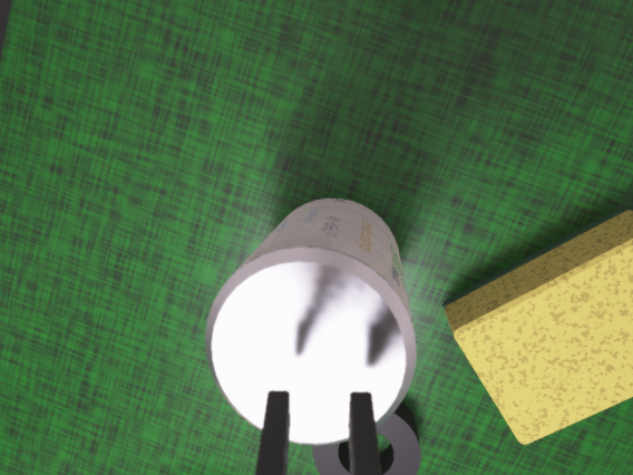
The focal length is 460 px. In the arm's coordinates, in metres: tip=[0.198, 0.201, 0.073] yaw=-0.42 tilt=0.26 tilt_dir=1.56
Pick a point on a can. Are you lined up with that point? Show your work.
Can: at (315, 321)
Going straight down, the gripper lands at: (325, 373)
Gap right in the image ≈ -0.004 m
Gap up in the image ≈ 0.018 m
Image right, in the arm's axes = (cos(yaw), sin(yaw)) = (cos(-0.42), sin(-0.42)) = (0.913, -0.408)
Image up, in the arm's axes = (-sin(yaw), cos(yaw)) = (0.408, 0.913)
Move = gap right × image right + gap up × image up = -0.004 × (0.913, -0.408) + 0.018 × (0.408, 0.913) = (0.004, 0.018) m
New position = tip + move = (0.198, 0.201) + (0.004, 0.018) = (0.202, 0.219) m
Distance to move = √(0.004² + 0.018²) = 0.018 m
Lined up (within 0.02 m)? 0.018 < 0.02, so yes
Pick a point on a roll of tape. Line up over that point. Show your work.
Roll of tape: at (390, 457)
Going straight down, the gripper lands at: (325, 373)
Gap right in the image ≈ 0.030 m
Gap up in the image ≈ -0.109 m
Image right, in the arm's axes = (cos(yaw), sin(yaw)) = (cos(-0.42), sin(-0.42)) = (0.913, -0.408)
Image up, in the arm's axes = (-sin(yaw), cos(yaw)) = (0.408, 0.913)
Move = gap right × image right + gap up × image up = 0.030 × (0.913, -0.408) + (-0.109) × (0.408, 0.913) = (-0.017, -0.112) m
New position = tip + move = (0.198, 0.201) + (-0.017, -0.112) = (0.181, 0.089) m
Distance to move = √((-0.017)² + (-0.112)²) = 0.113 m
Lined up before moving (within 0.02 m)? 0.113 ≥ 0.02, so no
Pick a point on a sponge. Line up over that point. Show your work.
Sponge: at (576, 323)
Going straight down, the gripper lands at: (325, 373)
Gap right in the image ≈ 0.111 m
Gap up in the image ≈ -0.008 m (as if seen from straight overhead; perspective puts the point's pixel above the landing spot)
Image right, in the arm's axes = (cos(yaw), sin(yaw)) = (cos(-0.42), sin(-0.42)) = (0.913, -0.408)
Image up, in the arm's axes = (-sin(yaw), cos(yaw)) = (0.408, 0.913)
Move = gap right × image right + gap up × image up = 0.111 × (0.913, -0.408) + (-0.008) × (0.408, 0.913) = (0.098, -0.053) m
New position = tip + move = (0.198, 0.201) + (0.098, -0.053) = (0.296, 0.148) m
Distance to move = √(0.098² + (-0.053)²) = 0.111 m
Lined up before moving (within 0.02 m)? 0.111 ≥ 0.02, so no
